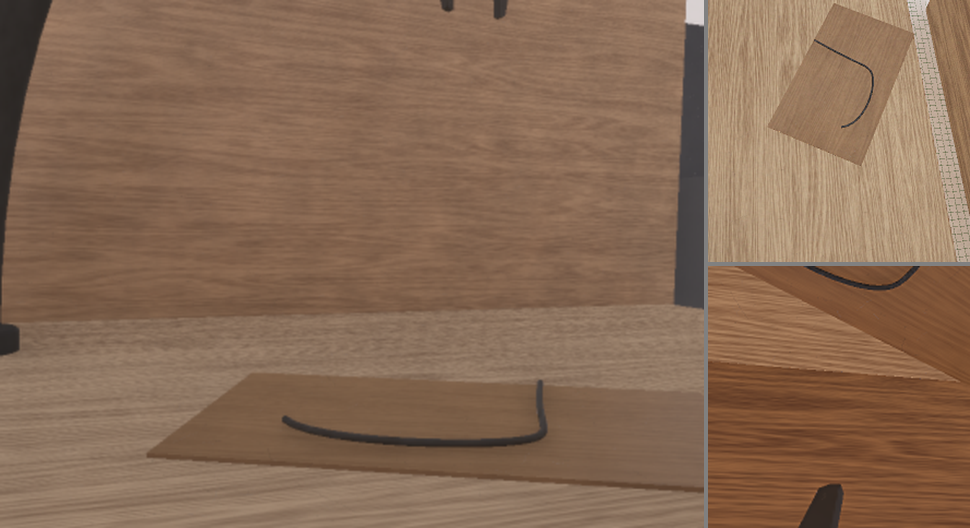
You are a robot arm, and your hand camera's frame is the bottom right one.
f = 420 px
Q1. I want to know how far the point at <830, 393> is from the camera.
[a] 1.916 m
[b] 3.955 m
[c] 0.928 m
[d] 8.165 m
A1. c

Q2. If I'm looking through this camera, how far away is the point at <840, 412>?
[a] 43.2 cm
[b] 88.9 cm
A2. b

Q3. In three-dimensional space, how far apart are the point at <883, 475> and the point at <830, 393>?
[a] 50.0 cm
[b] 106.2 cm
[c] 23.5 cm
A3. c

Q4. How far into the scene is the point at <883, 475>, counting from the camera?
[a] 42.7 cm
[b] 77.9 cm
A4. b

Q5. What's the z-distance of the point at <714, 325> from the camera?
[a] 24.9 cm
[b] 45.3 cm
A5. b

